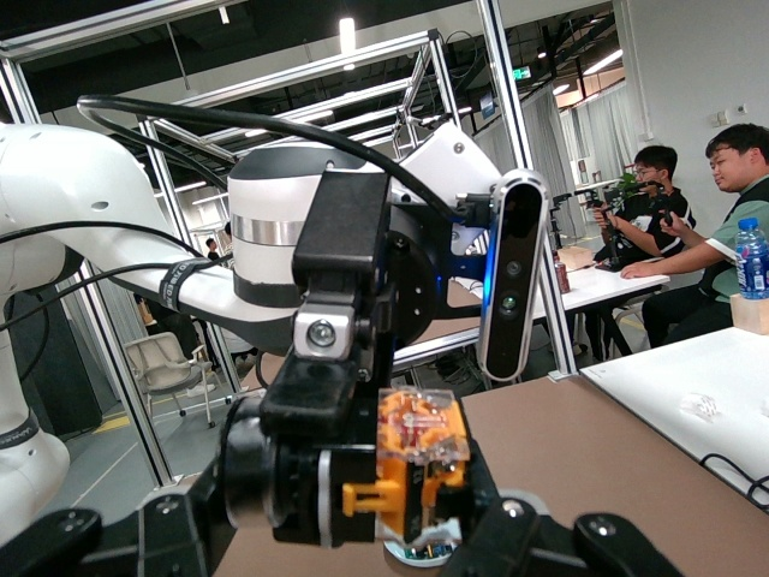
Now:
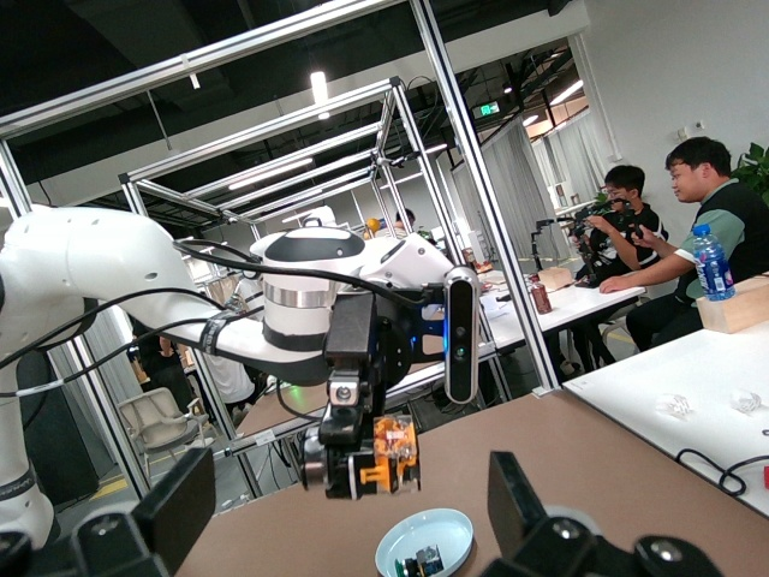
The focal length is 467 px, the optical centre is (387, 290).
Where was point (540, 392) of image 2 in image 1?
[556, 376]
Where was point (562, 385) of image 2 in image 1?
[580, 371]
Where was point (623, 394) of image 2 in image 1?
[644, 388]
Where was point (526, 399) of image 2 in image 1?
[542, 382]
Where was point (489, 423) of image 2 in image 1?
[502, 403]
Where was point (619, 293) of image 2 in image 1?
[641, 280]
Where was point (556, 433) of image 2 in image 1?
[573, 421]
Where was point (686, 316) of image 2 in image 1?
[709, 310]
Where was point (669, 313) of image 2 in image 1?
[691, 304]
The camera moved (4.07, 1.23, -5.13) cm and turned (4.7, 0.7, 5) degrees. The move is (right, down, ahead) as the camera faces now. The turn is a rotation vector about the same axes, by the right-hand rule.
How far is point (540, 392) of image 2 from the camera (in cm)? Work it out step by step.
Match in image 1: (556, 376)
Lens distortion: small
Without the rotation = (556, 376) rotated by (-4.7, -0.7, -5) degrees = (561, 401)
Shift in x = 561 - 540 = 21 px
Pixels from centre = 561 - 387 = 174 px
Depth = (focal length * move right - pixels from centre * move ahead) / shift = (467 * 4.07 - 174 * (-5.13)) / 21 = (1900.69 - (-892.62)) / 21 = 2793.31 / 21 = 133.0 cm
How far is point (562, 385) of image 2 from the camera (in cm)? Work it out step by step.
Match in image 1: (580, 371)
Lens distortion: small
Without the rotation = (580, 371) rotated by (-4.7, -0.7, -5) degrees = (584, 393)
Shift in x = 584 - 562 = 22 px
Pixels from centre = 584 - 387 = 197 px
Depth = (focal length * move right - pixels from centre * move ahead) / shift = (467 * 4.07 - 197 * (-5.13)) / 22 = (1900.69 - (-1010.61)) / 22 = 2911.3 / 22 = 132.3 cm
